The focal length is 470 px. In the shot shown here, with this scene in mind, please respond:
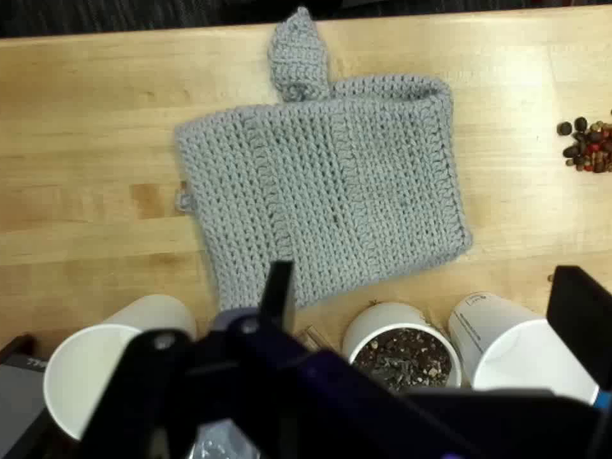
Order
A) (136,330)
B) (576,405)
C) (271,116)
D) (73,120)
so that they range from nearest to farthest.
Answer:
(576,405) → (136,330) → (271,116) → (73,120)

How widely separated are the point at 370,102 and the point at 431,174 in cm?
6.8

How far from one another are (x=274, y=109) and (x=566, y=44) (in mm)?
220

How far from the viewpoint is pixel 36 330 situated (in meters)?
0.372

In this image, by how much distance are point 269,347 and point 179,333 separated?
2.3cm

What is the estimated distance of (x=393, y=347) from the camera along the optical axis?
0.329 m

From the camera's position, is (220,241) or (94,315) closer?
(220,241)

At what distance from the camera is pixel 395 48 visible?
33.4cm

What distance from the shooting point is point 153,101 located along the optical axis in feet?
1.125

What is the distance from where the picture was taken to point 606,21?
0.329 metres

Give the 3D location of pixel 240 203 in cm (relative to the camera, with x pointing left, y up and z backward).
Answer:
(4.6, 1.9, -33.8)

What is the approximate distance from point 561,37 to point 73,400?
412mm

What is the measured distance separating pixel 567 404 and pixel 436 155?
259 millimetres

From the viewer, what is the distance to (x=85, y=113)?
0.344 m

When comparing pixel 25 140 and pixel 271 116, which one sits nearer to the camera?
pixel 271 116

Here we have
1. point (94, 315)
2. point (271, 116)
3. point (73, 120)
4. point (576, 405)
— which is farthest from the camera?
point (94, 315)

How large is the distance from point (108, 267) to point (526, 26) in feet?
1.172

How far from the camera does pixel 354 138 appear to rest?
32.4 centimetres

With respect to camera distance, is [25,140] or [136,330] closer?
[136,330]

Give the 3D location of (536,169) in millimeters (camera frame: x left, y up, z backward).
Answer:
(-176, 46, -347)

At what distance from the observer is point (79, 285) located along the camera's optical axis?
0.366 metres

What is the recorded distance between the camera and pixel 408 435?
0.234ft

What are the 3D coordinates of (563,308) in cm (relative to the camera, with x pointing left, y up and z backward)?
(-8.4, -2.6, -14.6)
